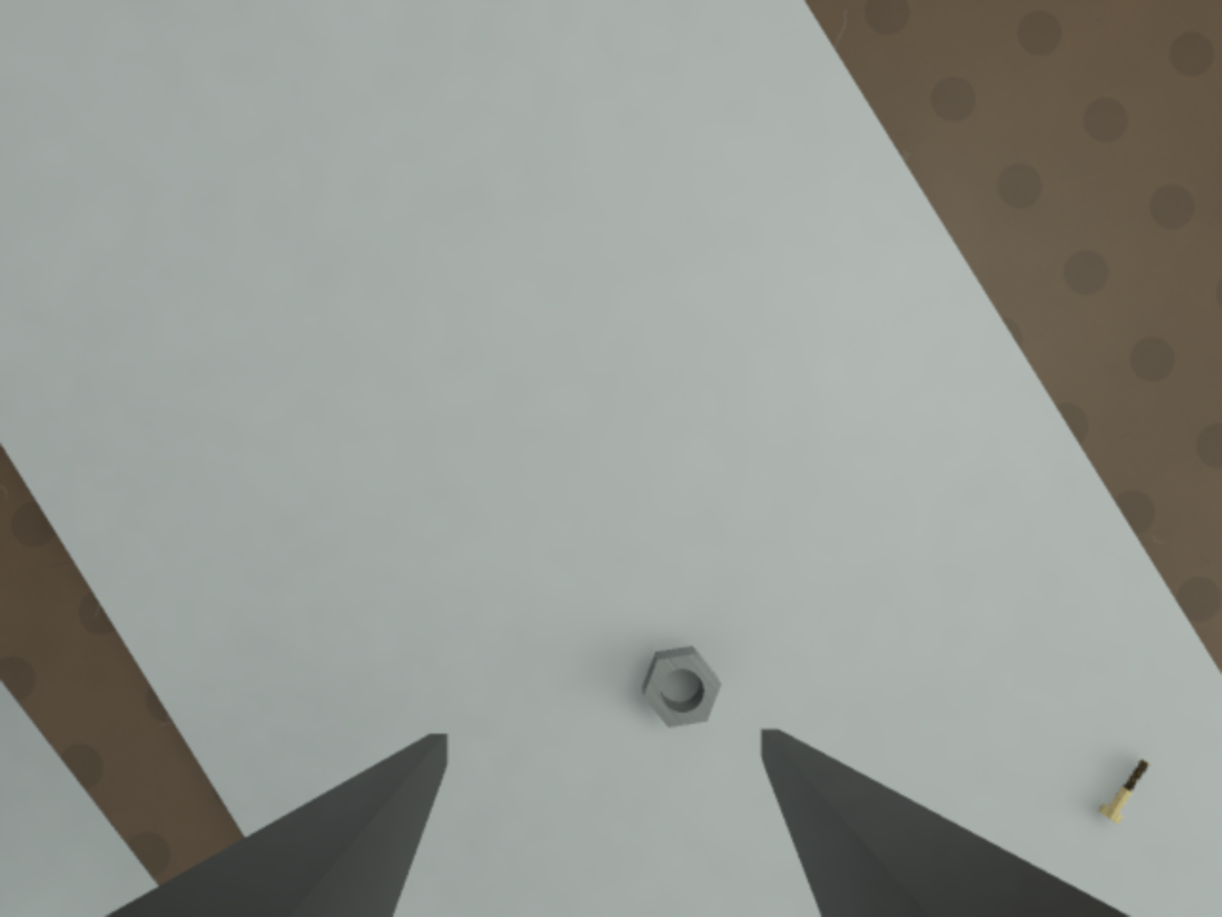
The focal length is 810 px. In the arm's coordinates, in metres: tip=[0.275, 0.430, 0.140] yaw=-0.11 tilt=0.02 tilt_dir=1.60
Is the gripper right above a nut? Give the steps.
Nut: pixel (680, 709)
Where the gripper would land: (604, 612)
Offset right in the image ≈ 0.022 m
Offset up in the image ≈ -0.027 m
Image right, in the arm's axes = (cos(yaw), sin(yaw)) = (cos(-0.11), sin(-0.11)) = (0.994, -0.110)
Image up, in the arm's axes = (-sin(yaw), cos(yaw)) = (0.110, 0.994)
Move = offset right * image right + offset up * image up = 0.022 * (0.994, -0.110) + (-0.027) * (0.110, 0.994) = (0.019, -0.029) m
Target = tip + move = (0.275, 0.430) + (0.019, -0.029) = (0.294, 0.401) m
Distance to move = sqrt(0.019^2 + (-0.029)^2) = 0.035 m
Lined up (within 0.02 m)? 0.035 >= 0.02, so no
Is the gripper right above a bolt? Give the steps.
Bolt: pixel (1123, 793)
Where the gripper would land: (604, 612)
Offset right in the image ≈ 0.150 m
Offset up in the image ≈ -0.054 m
Image right, in the arm's axes = (cos(yaw), sin(yaw)) = (cos(-0.11), sin(-0.11)) = (0.994, -0.110)
Image up, in the arm's axes = (-sin(yaw), cos(yaw)) = (0.110, 0.994)
Move = offset right * image right + offset up * image up = 0.150 * (0.994, -0.110) + (-0.054) * (0.110, 0.994) = (0.143, -0.070) m
Target = tip + move = (0.275, 0.430) + (0.143, -0.070) = (0.418, 0.360) m
Distance to move = sqrt(0.143^2 + (-0.070)^2) = 0.159 m
Lined up (within 0.02 m)? 0.159 >= 0.02, so no
